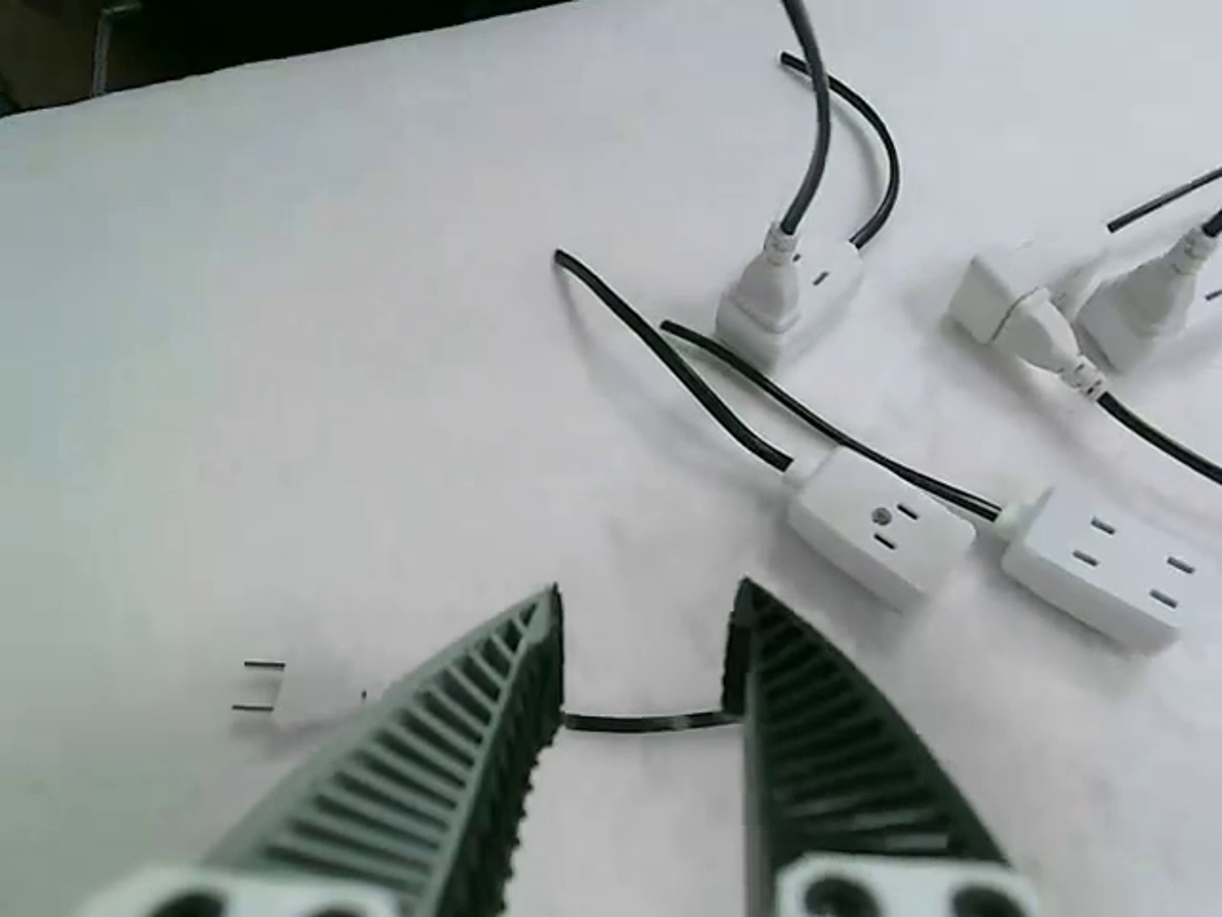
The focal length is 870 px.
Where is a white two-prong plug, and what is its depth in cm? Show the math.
Location: (774, 310)
Edge pixels: (744, 357), (824, 245)
Size in the image = √((824 − 744)² + (357 − 245)²) = 138 px
Real size ≈ 4.5 cm
Distance = focal length × real size ÷ size in the image = 870 × 4.5 ÷ 138 = 28.4 cm
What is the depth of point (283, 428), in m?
0.27
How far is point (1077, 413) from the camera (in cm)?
26.0
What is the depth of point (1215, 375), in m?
0.26
